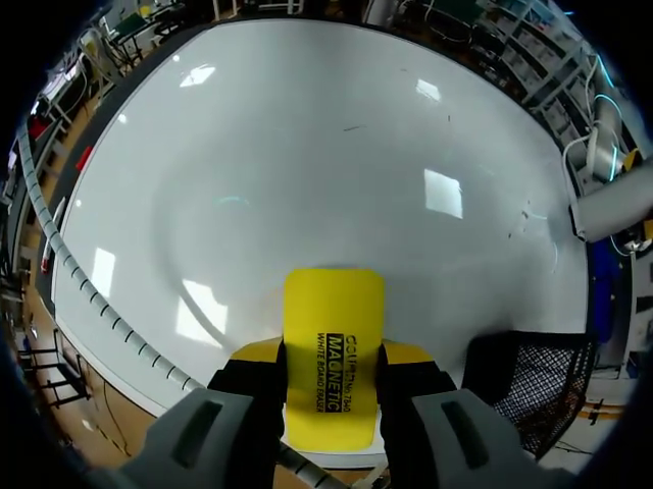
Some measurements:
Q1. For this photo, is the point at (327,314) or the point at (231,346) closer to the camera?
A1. That's the point at (327,314).

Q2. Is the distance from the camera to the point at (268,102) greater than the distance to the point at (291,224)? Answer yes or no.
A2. yes

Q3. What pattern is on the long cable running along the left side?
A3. Dark stripes on white

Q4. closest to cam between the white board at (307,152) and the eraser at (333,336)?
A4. The eraser is closer to the camera.

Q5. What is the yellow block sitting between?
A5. The gripper's fingers

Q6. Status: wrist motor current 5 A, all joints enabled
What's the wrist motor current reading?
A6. 5 A

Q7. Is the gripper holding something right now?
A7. Yes

